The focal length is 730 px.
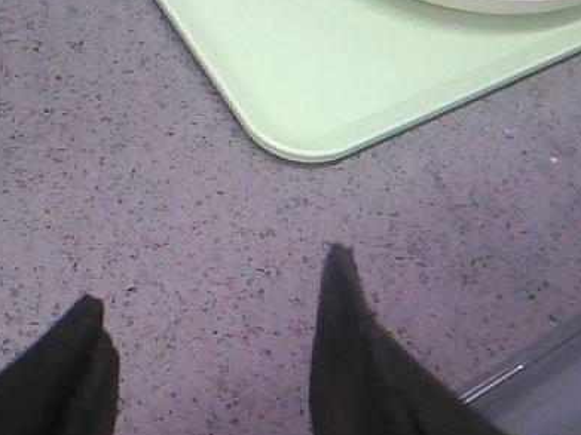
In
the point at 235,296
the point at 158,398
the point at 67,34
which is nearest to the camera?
the point at 158,398

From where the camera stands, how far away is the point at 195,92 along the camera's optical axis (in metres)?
0.356

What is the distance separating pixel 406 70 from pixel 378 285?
0.124 metres

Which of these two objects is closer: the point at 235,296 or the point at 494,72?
the point at 235,296

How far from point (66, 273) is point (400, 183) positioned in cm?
15.7

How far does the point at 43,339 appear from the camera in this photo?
100 millimetres

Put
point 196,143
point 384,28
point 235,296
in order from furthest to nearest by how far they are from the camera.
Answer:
point 384,28 > point 196,143 > point 235,296

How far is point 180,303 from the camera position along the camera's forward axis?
29.9 cm

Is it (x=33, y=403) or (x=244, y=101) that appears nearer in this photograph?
(x=33, y=403)

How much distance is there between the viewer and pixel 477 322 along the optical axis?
1.032ft

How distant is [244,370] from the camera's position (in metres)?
0.289

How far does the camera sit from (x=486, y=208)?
0.345 metres

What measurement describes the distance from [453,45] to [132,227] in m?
0.199

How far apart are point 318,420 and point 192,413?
16.3 centimetres

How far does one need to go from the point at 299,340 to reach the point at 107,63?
0.170 m

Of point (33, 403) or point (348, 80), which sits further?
point (348, 80)

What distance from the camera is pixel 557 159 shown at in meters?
0.366

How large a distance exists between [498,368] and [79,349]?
238 millimetres

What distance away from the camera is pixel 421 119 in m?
0.361

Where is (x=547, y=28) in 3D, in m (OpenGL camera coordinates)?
(0.139, 0.103, -0.409)

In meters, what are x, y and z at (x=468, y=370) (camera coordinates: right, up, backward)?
(0.071, -0.061, -0.303)

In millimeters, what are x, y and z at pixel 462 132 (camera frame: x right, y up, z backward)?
(84, 42, -366)

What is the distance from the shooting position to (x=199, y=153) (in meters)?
0.338
